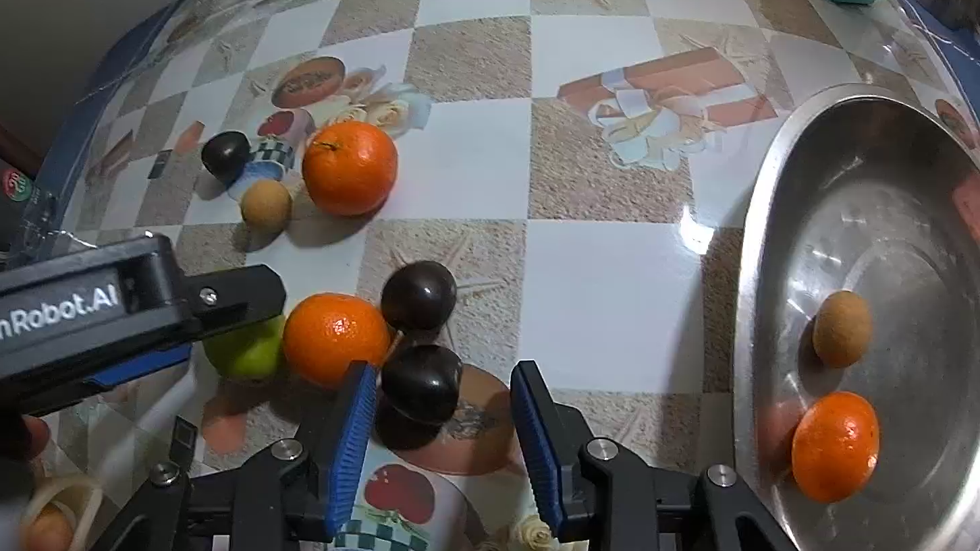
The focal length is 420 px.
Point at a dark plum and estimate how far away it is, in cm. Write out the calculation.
Location: (419, 295)
Opposite edges: (380, 299), (456, 296)
Size in the image = sqrt((456 - 380)**2 + (299 - 296)**2) = 76 px
Actual size ~ 2.6 cm
Depth = focal length * actual size / size in the image = 420 * 2.6 / 76 = 14.4 cm
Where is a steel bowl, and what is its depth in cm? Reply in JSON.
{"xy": [772, 221], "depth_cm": 9.9}
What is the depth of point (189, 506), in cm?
5.8
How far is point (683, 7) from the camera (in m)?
0.166
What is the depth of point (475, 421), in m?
0.134
